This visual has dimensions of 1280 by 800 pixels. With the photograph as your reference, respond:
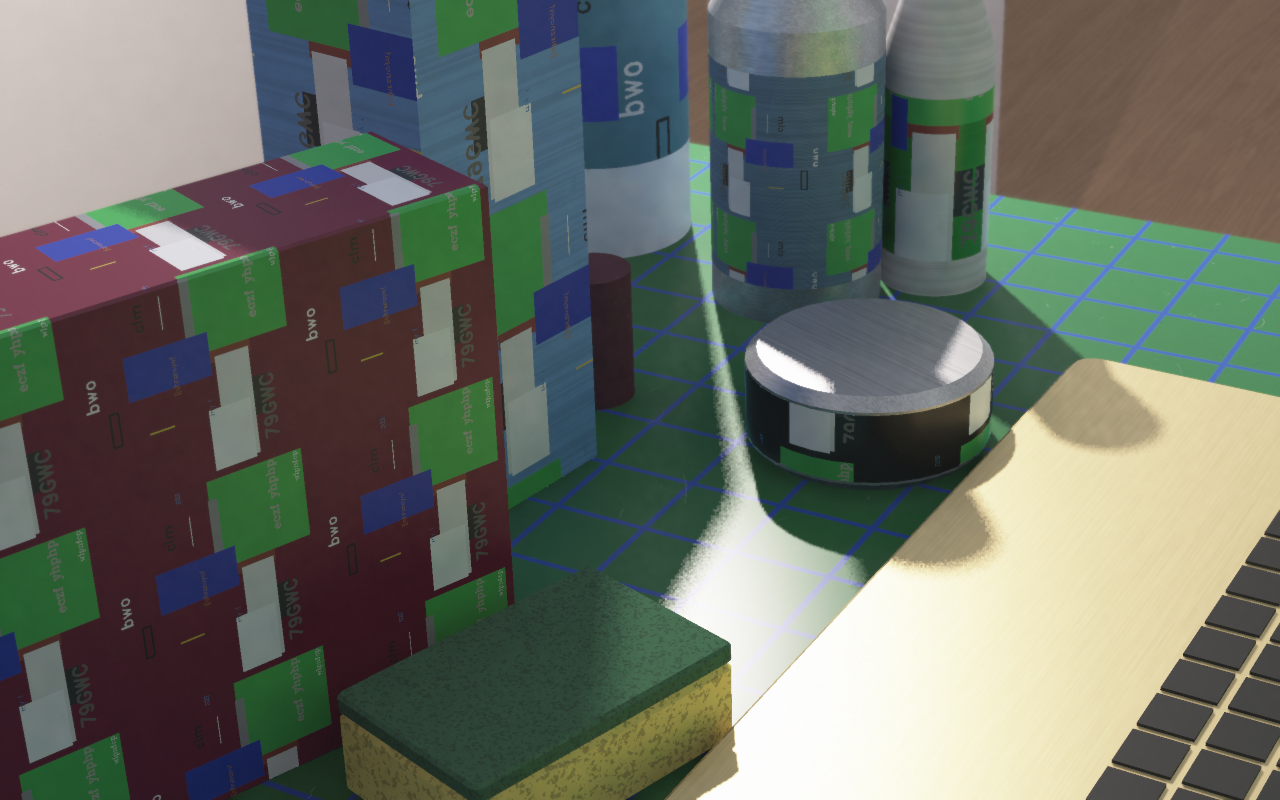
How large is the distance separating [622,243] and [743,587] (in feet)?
0.856

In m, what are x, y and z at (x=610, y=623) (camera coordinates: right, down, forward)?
(-0.008, 0.062, 0.616)

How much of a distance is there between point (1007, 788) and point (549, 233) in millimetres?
241

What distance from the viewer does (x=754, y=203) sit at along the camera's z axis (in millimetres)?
840

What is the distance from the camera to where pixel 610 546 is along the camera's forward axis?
0.715 meters

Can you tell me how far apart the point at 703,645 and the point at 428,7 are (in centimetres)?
20.0

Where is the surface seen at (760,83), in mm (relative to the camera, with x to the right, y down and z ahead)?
(44, -116, 817)

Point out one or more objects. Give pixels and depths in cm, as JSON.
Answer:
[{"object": "sponge", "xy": [542, 702], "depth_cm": 58.3}]

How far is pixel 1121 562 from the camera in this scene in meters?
0.674

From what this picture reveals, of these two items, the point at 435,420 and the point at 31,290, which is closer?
the point at 31,290

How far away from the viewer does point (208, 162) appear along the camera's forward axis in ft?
6.894

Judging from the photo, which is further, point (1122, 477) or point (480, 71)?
point (1122, 477)

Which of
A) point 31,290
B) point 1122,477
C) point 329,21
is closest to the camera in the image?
point 31,290

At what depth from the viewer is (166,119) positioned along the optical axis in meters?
2.036

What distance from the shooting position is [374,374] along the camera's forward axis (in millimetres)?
583

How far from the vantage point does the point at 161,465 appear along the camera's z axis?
0.551 metres

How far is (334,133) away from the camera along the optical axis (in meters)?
0.678

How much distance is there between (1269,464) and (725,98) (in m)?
0.243
